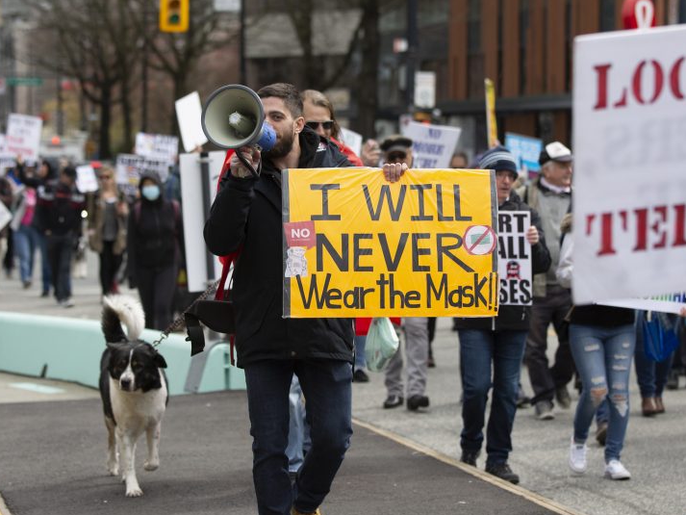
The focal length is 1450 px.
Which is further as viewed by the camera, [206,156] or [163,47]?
[163,47]

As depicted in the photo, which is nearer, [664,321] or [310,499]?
[310,499]

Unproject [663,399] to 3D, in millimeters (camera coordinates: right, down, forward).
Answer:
(2587, 1150, 11689)

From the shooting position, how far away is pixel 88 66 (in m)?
70.3

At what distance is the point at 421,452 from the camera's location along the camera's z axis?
903 cm

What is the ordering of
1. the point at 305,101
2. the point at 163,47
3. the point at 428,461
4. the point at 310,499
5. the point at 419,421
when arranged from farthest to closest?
the point at 163,47, the point at 419,421, the point at 428,461, the point at 305,101, the point at 310,499

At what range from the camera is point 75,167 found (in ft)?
72.6

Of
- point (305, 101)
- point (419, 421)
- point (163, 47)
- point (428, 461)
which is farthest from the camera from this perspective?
point (163, 47)

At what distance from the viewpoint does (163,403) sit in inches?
324

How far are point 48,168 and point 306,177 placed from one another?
16.3 metres

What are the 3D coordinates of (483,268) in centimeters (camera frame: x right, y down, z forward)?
(62, 5, 641)

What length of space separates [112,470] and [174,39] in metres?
42.4

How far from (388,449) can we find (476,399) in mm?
997

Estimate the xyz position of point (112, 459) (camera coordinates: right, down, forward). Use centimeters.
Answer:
(-136, 119, 853)

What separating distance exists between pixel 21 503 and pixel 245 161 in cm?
312

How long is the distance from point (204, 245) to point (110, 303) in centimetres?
218

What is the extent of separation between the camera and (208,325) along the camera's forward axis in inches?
230

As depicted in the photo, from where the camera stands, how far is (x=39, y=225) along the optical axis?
67.9 ft

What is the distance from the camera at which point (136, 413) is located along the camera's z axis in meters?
8.08

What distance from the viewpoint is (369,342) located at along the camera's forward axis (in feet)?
21.7

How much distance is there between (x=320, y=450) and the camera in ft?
18.5

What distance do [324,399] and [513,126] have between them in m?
38.2

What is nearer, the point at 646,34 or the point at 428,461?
the point at 646,34
